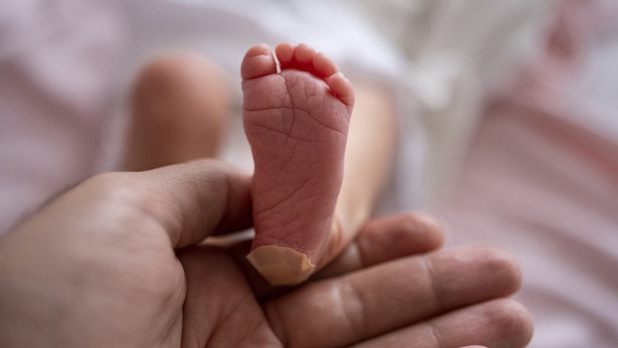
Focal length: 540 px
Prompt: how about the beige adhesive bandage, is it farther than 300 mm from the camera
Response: No

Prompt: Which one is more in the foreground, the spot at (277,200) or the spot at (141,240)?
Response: The spot at (141,240)

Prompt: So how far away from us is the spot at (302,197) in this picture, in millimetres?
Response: 150 mm

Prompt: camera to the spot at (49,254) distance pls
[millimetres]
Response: 121 mm

